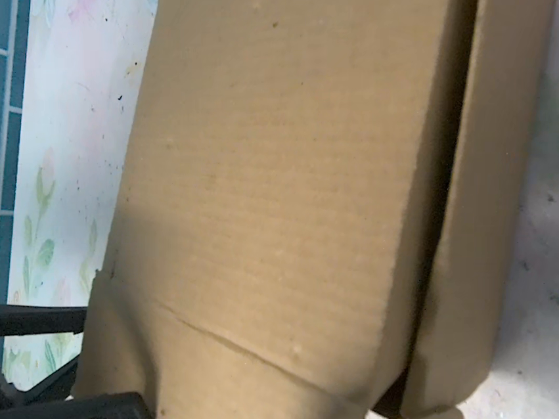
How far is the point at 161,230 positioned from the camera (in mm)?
159

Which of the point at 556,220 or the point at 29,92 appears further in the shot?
the point at 29,92

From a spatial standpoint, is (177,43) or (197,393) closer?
(197,393)

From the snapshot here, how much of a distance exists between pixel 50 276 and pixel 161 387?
36.7cm

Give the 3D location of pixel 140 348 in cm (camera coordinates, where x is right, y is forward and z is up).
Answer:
(-4.7, 15.7, -4.6)

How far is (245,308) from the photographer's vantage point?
119mm

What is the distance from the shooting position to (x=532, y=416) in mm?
130

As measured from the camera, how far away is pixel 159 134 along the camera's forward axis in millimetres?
171

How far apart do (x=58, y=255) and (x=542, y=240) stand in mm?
431

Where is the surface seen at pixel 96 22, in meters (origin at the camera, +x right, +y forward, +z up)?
(-0.159, 0.413, 0.153)

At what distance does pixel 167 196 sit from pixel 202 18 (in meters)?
0.061

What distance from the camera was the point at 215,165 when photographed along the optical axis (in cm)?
14.3

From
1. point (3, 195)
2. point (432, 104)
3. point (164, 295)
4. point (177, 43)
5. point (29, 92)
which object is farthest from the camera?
point (3, 195)

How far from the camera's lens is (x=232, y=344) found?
11.9cm

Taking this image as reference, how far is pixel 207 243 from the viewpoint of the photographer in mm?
138

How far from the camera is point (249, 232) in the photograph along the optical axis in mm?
125

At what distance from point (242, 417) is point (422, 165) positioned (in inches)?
2.85

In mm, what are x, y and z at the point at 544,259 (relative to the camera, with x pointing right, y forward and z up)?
(83, 132, -15)

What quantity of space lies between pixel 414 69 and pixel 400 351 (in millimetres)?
57

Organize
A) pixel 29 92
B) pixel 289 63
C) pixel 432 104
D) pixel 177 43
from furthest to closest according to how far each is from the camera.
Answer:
pixel 29 92 > pixel 177 43 > pixel 289 63 > pixel 432 104

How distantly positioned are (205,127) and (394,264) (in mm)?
86

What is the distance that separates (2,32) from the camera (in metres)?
0.594
